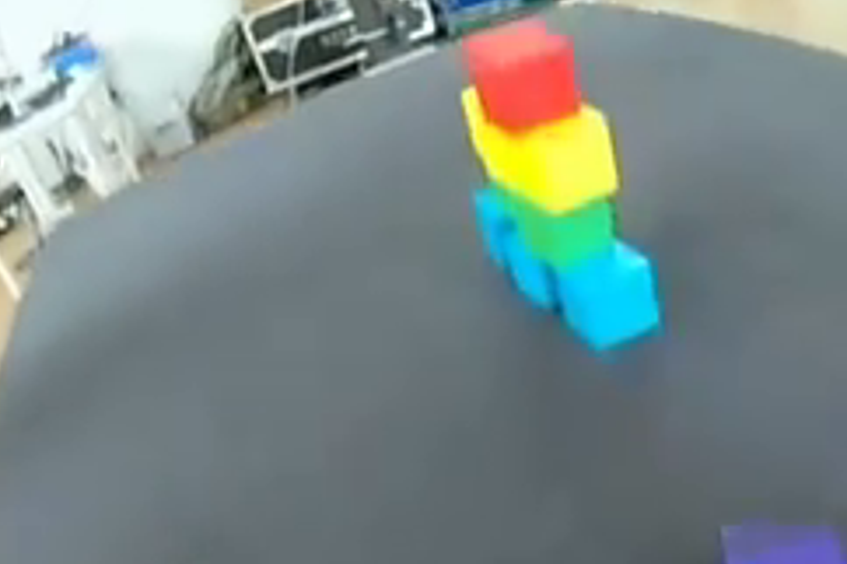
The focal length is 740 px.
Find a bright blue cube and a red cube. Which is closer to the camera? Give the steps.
Bright blue cube: pixel (610, 306), depth ≈ 29.4 cm
Red cube: pixel (519, 61), depth ≈ 26.2 cm
Compare the depths: 26.2 < 29.4
Closer to the camera: red cube
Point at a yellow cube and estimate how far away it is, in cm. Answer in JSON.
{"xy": [558, 166], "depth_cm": 27.2}
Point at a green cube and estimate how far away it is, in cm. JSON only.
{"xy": [565, 236], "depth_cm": 28.8}
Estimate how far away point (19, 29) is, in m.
3.308
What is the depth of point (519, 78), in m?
0.263
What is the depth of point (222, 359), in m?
0.372
